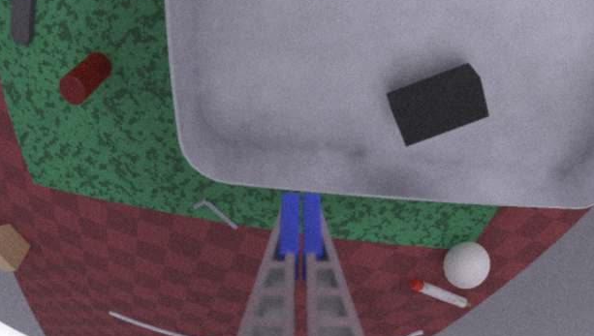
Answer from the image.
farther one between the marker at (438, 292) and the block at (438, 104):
the marker
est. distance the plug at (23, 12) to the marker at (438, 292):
43.8cm
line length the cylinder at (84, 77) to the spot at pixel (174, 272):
24.1cm
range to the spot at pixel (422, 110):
19.9cm
